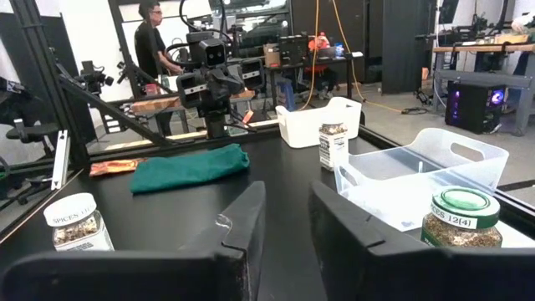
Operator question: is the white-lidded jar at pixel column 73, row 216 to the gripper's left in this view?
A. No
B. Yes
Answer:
B.
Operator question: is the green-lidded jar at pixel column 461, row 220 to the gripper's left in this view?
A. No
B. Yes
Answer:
A.
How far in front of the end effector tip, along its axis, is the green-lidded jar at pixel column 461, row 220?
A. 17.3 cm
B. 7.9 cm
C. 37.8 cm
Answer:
B.
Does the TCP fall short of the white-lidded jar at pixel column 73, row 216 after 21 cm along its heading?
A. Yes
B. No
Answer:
B.
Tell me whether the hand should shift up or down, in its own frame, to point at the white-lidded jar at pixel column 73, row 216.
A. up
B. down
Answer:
B.
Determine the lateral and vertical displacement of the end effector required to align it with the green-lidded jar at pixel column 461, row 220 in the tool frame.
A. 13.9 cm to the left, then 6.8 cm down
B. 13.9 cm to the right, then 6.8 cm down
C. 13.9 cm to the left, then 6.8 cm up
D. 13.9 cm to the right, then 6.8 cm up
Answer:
B.
